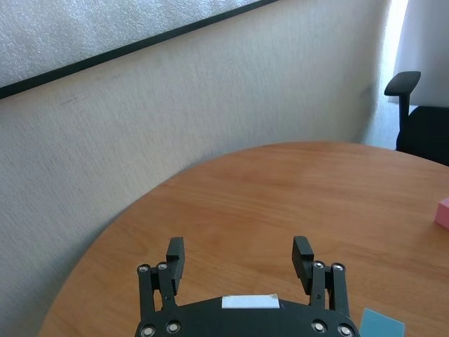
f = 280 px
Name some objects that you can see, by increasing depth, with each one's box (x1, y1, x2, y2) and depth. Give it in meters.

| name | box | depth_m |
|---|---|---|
| pink block | [435, 198, 449, 229] | 0.314 |
| black office chair | [384, 72, 449, 166] | 1.048 |

